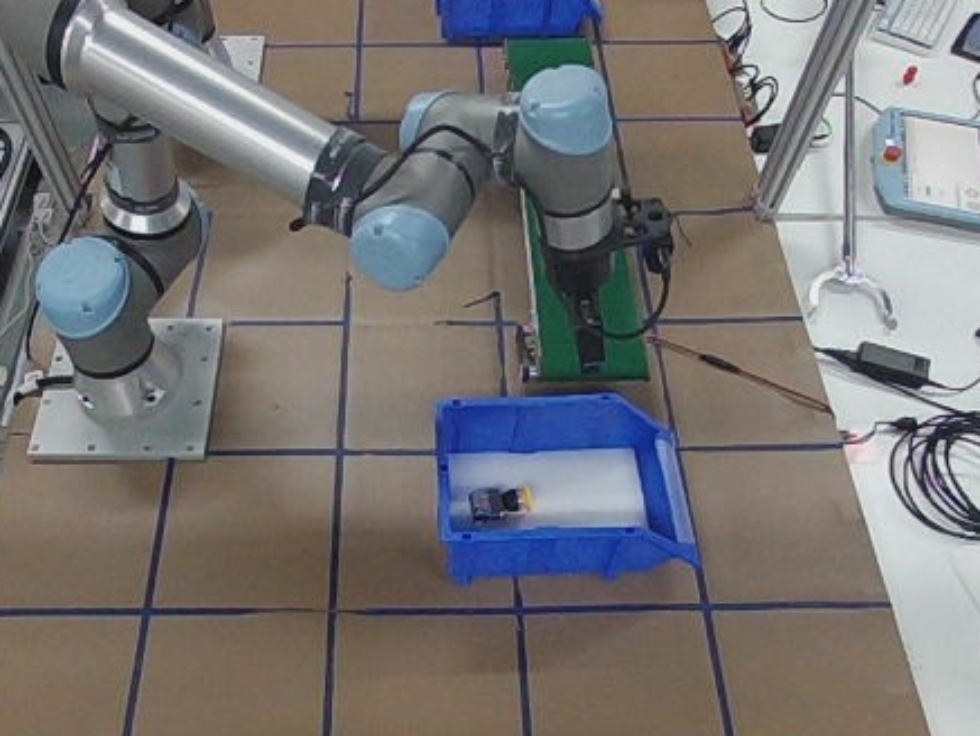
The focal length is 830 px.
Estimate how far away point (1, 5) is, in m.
0.682
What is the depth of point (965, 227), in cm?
147.4
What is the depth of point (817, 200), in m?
1.533
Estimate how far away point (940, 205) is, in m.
1.479
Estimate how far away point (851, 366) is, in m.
1.333
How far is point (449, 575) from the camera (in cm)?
107.5
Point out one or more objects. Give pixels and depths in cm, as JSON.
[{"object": "yellow push button", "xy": [485, 503], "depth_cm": 107.3}, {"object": "red black wire pair", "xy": [700, 355], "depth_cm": 126.3}, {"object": "white foam pad right bin", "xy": [572, 490], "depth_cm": 109.8}, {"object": "black power adapter", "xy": [904, 366], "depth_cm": 131.3}, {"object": "aluminium frame post", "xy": [846, 21], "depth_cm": 111.3}, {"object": "teach pendant", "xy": [931, 167], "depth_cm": 153.5}]
